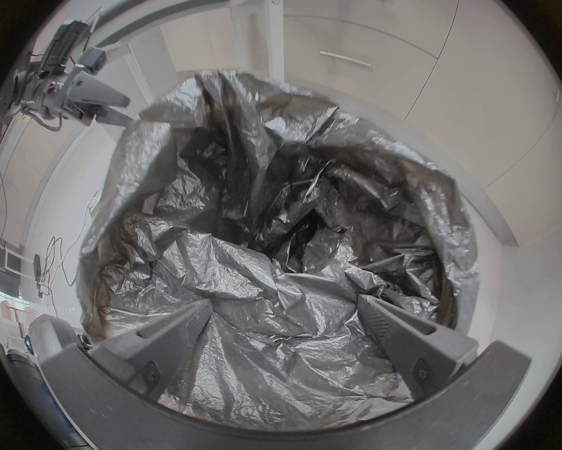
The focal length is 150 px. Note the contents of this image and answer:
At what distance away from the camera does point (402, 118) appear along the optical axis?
327mm

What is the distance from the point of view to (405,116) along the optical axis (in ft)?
1.035

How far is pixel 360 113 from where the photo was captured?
434 millimetres

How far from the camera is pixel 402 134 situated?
0.392m

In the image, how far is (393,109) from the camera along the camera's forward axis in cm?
32.6

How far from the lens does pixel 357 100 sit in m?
0.381
